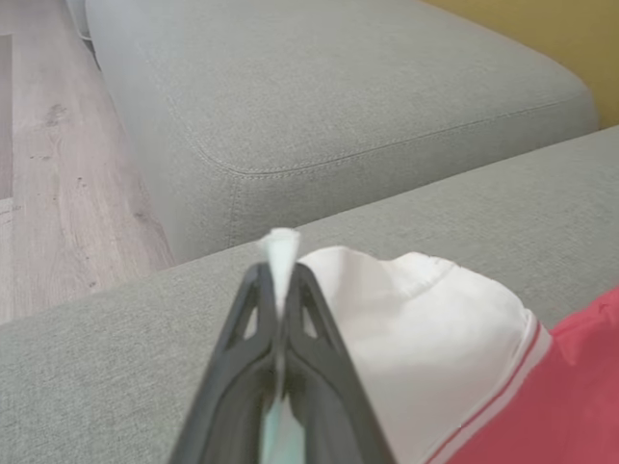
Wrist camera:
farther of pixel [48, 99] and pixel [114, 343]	pixel [48, 99]
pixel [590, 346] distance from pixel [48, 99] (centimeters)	147.5
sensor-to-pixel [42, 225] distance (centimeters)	88.6
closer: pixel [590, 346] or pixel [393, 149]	pixel [590, 346]
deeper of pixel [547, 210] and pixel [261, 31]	pixel [261, 31]
